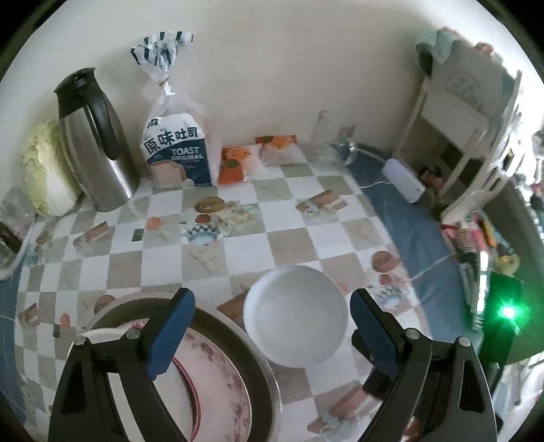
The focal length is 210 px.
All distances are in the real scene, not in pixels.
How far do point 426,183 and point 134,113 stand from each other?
0.737m

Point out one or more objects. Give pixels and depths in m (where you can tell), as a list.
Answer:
- white bowl [295, 315]: 0.233 m
- steel thermos jug [94, 142]
- toast bag [178, 149]: 0.288 m
- glass mug [343, 146]
- checkered tablecloth [238, 252]: 0.303 m
- white box [405, 180]: 0.412 m

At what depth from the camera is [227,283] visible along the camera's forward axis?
274 millimetres

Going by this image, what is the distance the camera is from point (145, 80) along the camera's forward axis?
10.20 inches

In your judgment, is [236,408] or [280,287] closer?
[236,408]

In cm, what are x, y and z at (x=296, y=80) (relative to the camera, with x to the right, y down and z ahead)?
(5.3, -32.0, 34.7)

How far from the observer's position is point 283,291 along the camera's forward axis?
0.242 metres

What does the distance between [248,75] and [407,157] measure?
56.3cm

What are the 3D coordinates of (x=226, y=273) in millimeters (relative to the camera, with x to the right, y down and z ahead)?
(-62, 56, 282)

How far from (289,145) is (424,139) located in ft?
1.688

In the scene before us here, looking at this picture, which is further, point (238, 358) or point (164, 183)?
point (164, 183)

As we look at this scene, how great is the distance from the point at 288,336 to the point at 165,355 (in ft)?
0.584

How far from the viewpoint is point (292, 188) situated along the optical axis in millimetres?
392

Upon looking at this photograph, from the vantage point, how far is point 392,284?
0.957ft

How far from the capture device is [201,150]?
300 millimetres

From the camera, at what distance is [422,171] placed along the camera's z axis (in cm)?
57.8

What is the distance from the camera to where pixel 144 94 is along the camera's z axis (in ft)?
0.919

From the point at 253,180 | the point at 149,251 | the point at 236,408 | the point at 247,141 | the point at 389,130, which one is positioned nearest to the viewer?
the point at 236,408
